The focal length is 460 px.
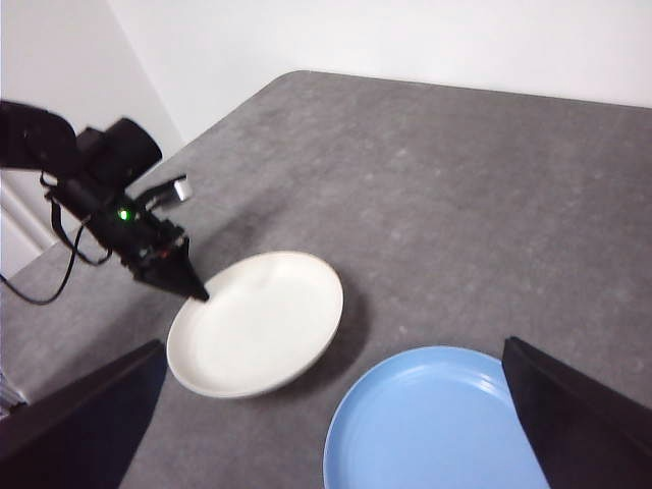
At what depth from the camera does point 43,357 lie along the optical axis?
0.593 m

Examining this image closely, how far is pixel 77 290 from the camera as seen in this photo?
66.8 centimetres

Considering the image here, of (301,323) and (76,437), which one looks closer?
(76,437)

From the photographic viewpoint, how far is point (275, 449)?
43.3 cm

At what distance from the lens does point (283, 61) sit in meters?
1.025

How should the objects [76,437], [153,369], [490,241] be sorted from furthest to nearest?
[490,241]
[153,369]
[76,437]

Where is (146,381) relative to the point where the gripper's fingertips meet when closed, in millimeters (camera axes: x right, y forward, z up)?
(-46, -12, -4)

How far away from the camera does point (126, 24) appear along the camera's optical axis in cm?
125.5

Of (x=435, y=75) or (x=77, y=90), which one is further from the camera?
(x=77, y=90)

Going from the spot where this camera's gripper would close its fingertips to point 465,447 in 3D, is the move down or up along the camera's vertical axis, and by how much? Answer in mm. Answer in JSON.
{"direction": "down", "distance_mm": 145}

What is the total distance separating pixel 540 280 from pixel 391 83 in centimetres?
52.7

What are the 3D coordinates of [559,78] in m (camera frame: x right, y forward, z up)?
(0.345, 0.707, 0.251)

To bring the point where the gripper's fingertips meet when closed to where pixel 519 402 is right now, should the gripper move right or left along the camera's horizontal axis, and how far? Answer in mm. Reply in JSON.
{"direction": "right", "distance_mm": 44}

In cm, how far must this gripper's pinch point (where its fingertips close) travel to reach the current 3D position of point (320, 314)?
38.5

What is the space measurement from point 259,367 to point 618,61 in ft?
2.070

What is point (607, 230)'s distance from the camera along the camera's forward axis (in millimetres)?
518

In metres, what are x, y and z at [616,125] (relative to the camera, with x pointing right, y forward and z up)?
(0.390, 0.637, 0.162)

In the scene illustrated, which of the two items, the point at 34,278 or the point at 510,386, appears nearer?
the point at 510,386

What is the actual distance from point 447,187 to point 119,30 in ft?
3.537

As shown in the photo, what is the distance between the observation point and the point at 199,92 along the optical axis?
4.217ft

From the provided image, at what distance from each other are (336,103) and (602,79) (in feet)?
1.430

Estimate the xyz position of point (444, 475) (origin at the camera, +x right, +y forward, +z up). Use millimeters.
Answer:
(91, 382, -193)

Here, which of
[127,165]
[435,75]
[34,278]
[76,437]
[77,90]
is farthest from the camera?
[77,90]

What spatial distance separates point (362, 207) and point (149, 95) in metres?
1.022

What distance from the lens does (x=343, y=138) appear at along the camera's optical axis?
2.566 feet

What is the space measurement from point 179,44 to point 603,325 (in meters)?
1.148

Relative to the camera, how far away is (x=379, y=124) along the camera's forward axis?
784 mm
